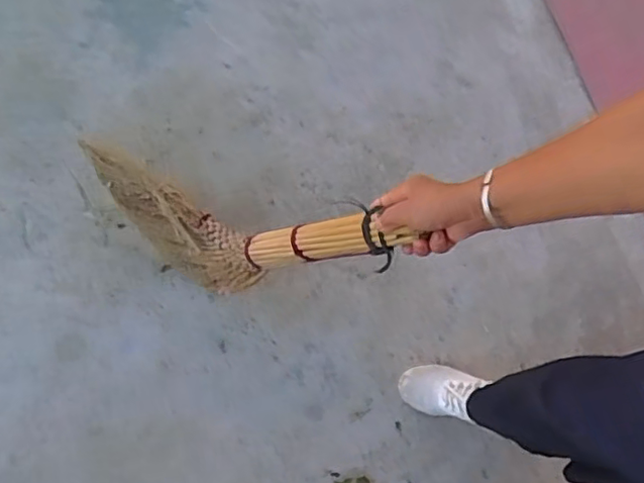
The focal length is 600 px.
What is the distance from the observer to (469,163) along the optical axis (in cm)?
123.6

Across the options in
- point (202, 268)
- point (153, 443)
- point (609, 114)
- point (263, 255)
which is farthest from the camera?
point (153, 443)

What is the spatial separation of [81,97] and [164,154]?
0.222 metres

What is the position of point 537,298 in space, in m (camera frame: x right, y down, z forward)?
(0.408, 0.109, 1.150)

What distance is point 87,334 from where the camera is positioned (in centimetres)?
110.9

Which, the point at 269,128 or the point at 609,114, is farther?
the point at 269,128

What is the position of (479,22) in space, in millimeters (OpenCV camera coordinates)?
(331, -458, 1296)

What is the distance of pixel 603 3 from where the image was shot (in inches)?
52.64

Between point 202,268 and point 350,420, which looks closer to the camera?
point 202,268

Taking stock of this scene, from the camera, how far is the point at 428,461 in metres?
1.086

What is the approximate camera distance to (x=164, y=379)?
110.1cm

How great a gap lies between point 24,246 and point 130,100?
355mm

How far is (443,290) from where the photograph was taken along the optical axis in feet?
3.769

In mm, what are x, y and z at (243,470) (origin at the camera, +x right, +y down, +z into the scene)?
(-142, 416, 1067)

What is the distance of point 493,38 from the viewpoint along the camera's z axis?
129.4 cm

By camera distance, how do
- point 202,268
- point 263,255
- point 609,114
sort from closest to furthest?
point 609,114 < point 263,255 < point 202,268

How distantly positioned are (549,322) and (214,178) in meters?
0.709

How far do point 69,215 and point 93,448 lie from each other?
17.49 inches

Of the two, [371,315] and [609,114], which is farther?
[371,315]

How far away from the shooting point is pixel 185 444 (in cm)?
107.7

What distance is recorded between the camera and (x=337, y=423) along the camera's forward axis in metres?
1.106

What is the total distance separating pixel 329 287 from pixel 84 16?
2.522 feet

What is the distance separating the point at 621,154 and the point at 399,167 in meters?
0.794
